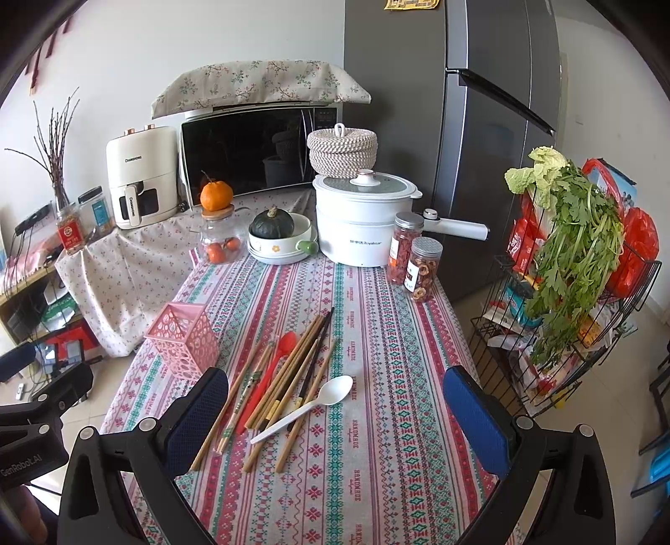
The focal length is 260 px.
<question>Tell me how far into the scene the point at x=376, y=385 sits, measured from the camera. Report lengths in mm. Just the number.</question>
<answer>352</answer>
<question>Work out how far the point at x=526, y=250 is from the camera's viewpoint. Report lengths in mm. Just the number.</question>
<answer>383</answer>
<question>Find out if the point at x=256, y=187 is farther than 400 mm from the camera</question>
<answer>Yes</answer>
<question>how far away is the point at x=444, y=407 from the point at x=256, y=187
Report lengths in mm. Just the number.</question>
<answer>695</answer>
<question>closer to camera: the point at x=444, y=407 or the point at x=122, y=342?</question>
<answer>point at x=444, y=407</answer>
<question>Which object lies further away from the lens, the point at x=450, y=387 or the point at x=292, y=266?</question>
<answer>point at x=292, y=266</answer>
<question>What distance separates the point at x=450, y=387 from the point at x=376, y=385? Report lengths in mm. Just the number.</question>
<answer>270</answer>
